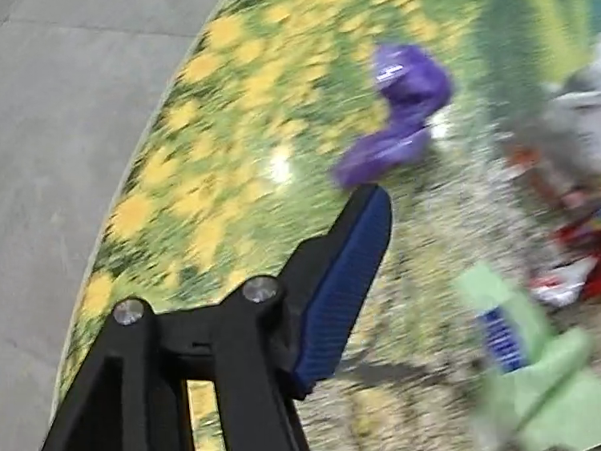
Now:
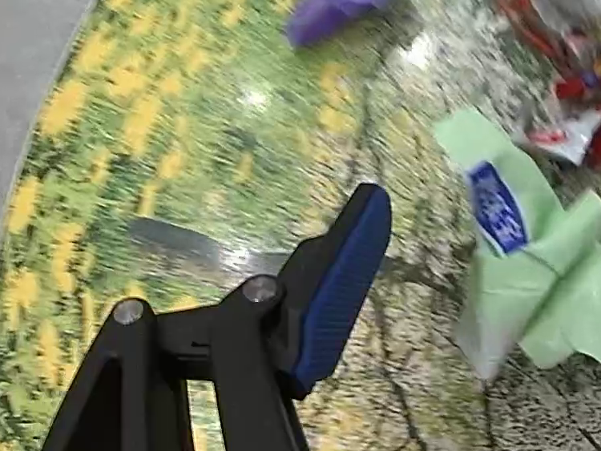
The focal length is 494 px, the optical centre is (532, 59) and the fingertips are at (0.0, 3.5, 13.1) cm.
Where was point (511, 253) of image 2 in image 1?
[513, 371]
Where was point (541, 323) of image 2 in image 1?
[534, 421]
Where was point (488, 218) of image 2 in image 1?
[496, 346]
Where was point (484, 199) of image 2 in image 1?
[493, 332]
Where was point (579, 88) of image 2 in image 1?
[575, 236]
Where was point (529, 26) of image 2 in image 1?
[537, 178]
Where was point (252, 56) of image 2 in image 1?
[302, 191]
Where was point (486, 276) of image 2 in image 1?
[493, 387]
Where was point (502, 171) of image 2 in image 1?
[509, 311]
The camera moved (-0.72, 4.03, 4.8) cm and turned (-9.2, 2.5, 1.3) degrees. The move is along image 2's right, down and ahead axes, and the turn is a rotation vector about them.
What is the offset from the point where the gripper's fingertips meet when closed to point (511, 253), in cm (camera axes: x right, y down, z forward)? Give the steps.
Same point in image 1: (513, 371)
Lens distortion: too large to triangulate
Depth ≈ 14.8 cm
Right of the camera ≈ -0.7 cm
Down from the camera ≈ 6.2 cm
From the fingertips = (right, down, depth) − fingertips = (-0.7, 6.2, 14.8) − (0.0, 3.5, 13.1) = (-0.7, 2.7, 1.7) cm
If I closed now, would that point be between the fingertips? no
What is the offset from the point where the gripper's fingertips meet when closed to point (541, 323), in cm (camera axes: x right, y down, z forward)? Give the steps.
Same point in image 1: (534, 421)
Lens distortion: large, but it mostly cancels out here
Corrected for the turn = (534, 421) rotated by (9.2, -2.5, -1.3) degrees = (520, 311)
Parallax in x = 520 − 541 = -21 px
Pixels from centre = 520 − 532 = -12 px
Depth = (focal length × move right − pixels from centre × move ahead) / parallax = (494 × (-0.72) − (-12) × 4.8) / (-21) = (-355.68 − (-57.6)) / (-21) = -298.08 / (-21) = 14.2 cm
Right of the camera ≈ 0.3 cm
Down from the camera ≈ 8.5 cm
From the fingertips = (right, down, depth) − fingertips = (0.3, 8.5, 14.2) − (0.0, 3.5, 13.1) = (0.3, 5.0, 1.1) cm
If I closed now, would that point be between the fingertips? no
